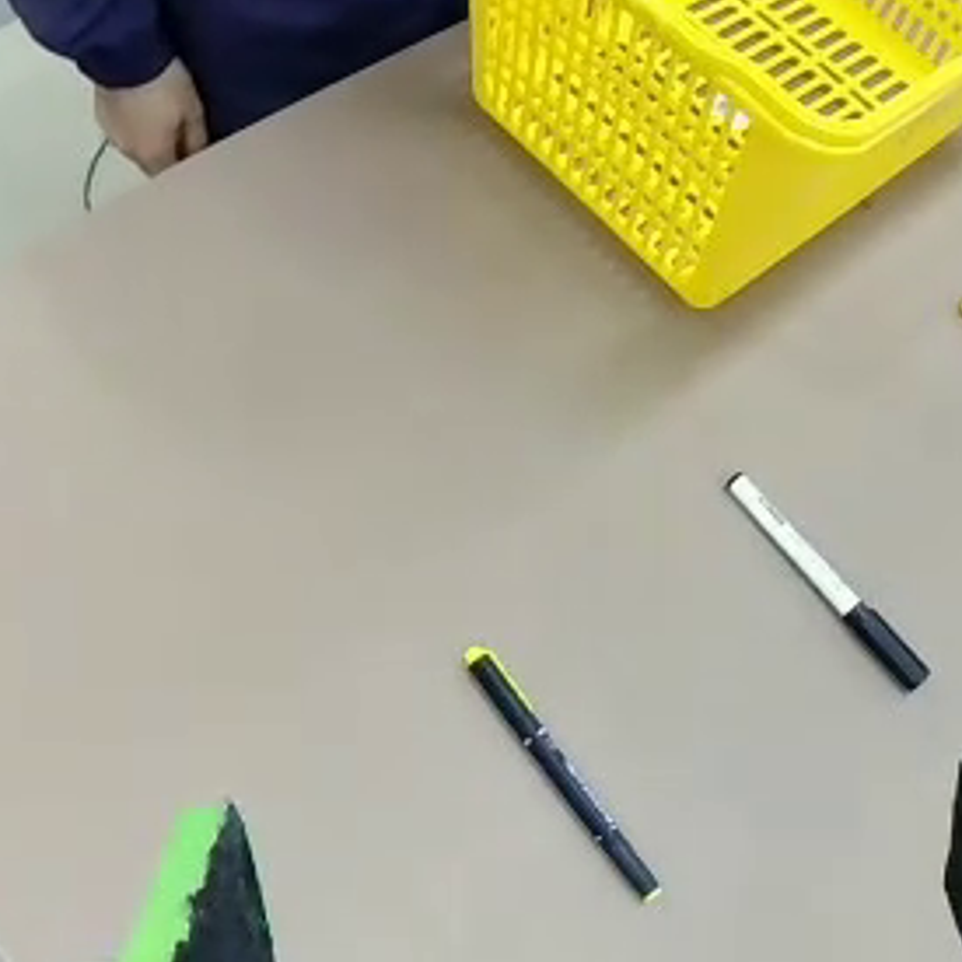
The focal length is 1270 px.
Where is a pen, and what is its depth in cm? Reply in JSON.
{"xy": [561, 771], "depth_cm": 52.8}
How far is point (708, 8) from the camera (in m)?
0.786
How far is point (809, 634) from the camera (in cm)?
58.7
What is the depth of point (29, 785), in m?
0.489
